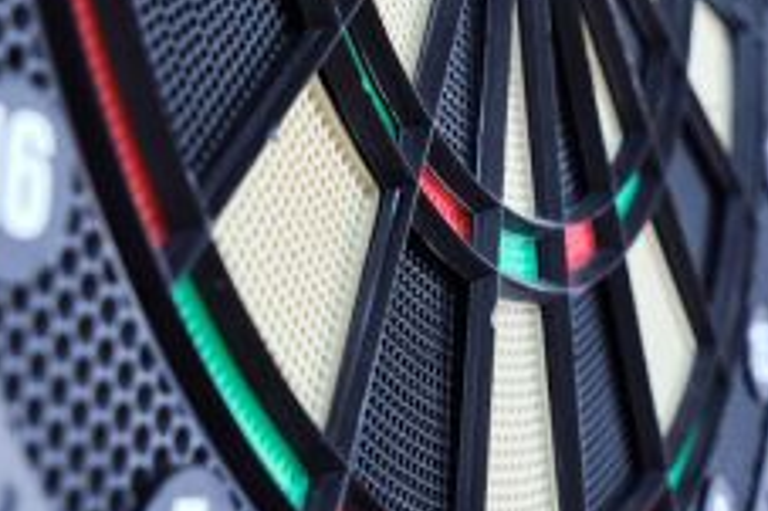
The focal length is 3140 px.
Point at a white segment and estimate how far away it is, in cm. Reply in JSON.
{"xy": [302, 245], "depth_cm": 55.3}
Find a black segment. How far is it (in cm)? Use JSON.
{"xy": [204, 1], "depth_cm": 53.0}
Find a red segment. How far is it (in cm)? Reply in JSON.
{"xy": [106, 82], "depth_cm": 49.5}
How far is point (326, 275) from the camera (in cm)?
56.0
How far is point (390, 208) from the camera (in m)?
0.583
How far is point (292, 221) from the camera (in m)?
0.550
